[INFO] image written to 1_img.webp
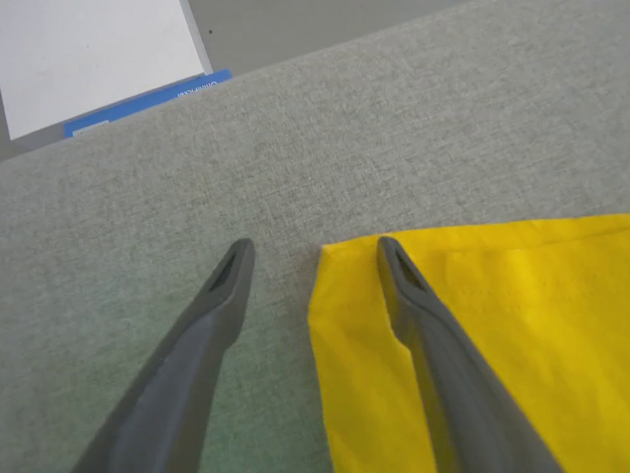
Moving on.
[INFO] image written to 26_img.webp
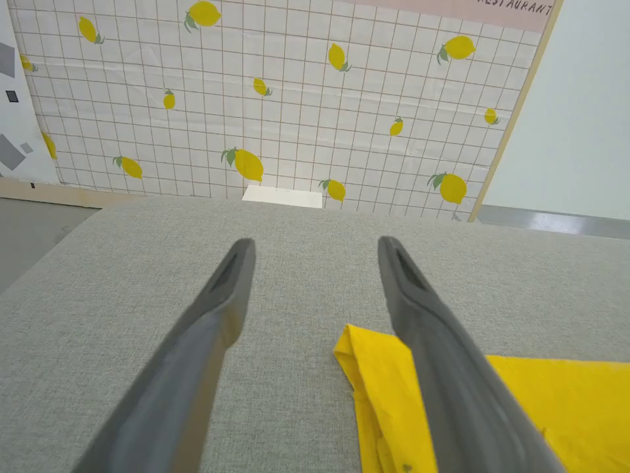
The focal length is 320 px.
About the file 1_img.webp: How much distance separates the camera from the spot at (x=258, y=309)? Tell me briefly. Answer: Roughly 10.3 cm.
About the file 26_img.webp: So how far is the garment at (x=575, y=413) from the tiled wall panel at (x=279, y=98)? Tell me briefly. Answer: Somewhere around 79.4 cm.
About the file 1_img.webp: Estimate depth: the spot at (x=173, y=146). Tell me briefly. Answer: Estimated at 11.7 cm.
